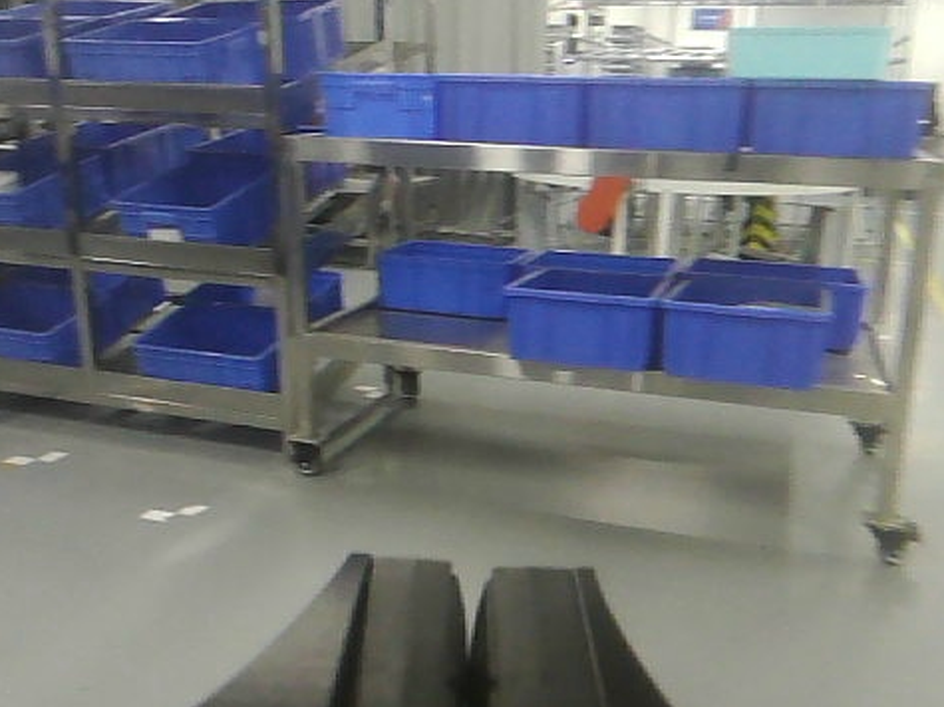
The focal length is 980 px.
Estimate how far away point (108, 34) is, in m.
2.80
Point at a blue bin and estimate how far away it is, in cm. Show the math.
Position in the image: (756, 330)
Endpoints: (665, 323), (827, 337)
Apparent size = sqrt((827 - 665)^2 + (337 - 323)^2) = 163 px
Physical size ≈ 33.9 cm
Depth = focal length * physical size / apparent size = 980 * 33.9 / 163 = 203.8 cm
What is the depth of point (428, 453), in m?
2.76
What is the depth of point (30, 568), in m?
2.12
